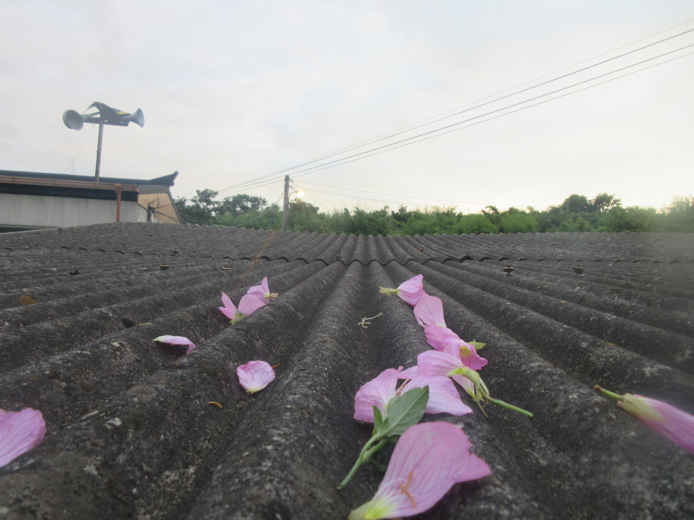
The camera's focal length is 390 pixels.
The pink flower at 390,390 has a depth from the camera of 0.18 meters.
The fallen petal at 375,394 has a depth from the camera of 0.18 meters.
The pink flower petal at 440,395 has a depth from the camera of 0.18 meters.
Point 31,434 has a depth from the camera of 0.18 meters.
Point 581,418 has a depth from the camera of 0.18 meters.
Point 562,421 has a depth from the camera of 0.18 meters.
